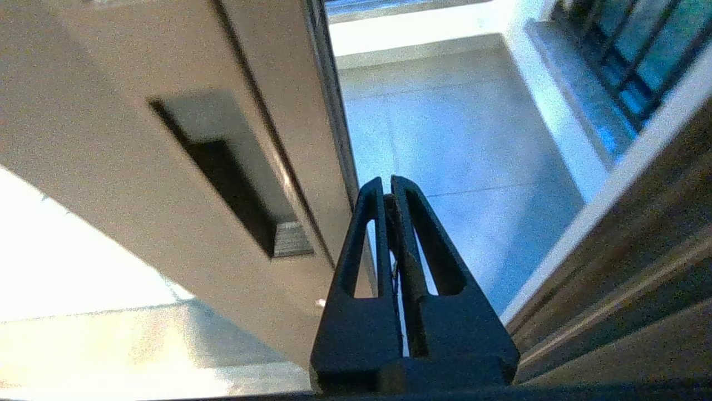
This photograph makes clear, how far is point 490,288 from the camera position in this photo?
1103 mm

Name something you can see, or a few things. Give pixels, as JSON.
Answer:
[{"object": "handle", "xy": [233, 184]}]

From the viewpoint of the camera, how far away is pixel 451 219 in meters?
1.238
